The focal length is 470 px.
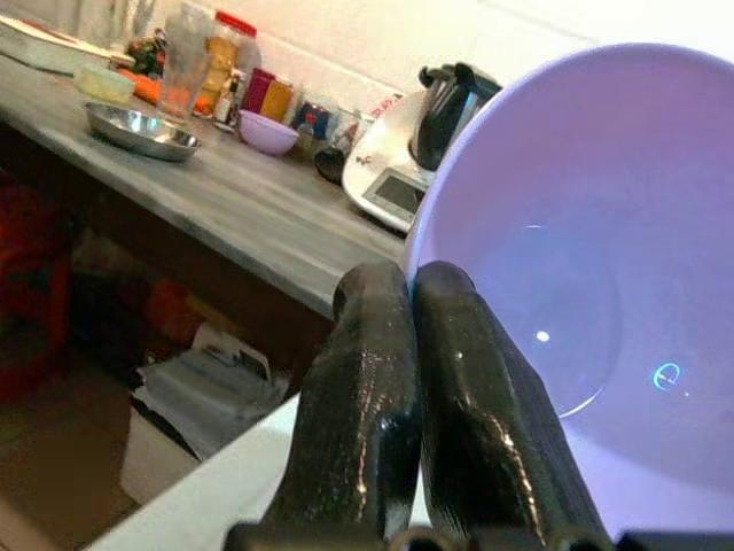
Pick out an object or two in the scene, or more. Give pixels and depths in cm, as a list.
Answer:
- bowl [596, 263]: 14.5 cm

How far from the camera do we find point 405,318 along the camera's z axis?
0.240ft

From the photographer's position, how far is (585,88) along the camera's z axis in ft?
0.346

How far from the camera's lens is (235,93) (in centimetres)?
112.0

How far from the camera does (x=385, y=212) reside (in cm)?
80.4

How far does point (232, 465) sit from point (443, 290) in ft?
0.533

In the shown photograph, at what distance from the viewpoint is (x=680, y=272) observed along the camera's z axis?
0.471 ft

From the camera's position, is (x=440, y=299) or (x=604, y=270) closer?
(x=440, y=299)

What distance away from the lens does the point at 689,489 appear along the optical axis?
0.139 metres

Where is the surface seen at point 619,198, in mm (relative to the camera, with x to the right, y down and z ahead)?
(76, -21, 138)

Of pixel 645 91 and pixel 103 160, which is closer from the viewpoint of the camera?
pixel 645 91

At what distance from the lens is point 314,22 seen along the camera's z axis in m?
1.151

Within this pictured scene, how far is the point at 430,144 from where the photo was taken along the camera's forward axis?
816 millimetres

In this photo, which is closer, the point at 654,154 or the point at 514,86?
the point at 514,86

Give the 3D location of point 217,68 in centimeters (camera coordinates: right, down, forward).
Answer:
(-36.4, -48.5, 113.3)

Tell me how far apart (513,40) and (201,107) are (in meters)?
0.724

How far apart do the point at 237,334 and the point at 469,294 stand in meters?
1.015

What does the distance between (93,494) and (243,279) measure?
755mm
